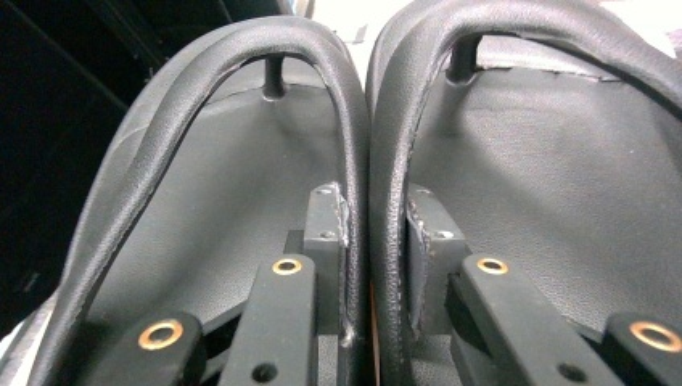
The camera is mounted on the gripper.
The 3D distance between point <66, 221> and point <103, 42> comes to 22.8 inches.
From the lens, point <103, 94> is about 44.2 inches away.
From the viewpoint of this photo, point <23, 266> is 36.6 inches away.
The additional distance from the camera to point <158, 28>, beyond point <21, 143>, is 11.2 inches.
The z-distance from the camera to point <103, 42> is 44.1 inches.
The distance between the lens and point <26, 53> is 36.3 inches.
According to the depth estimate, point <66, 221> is 40.4 inches from the camera.
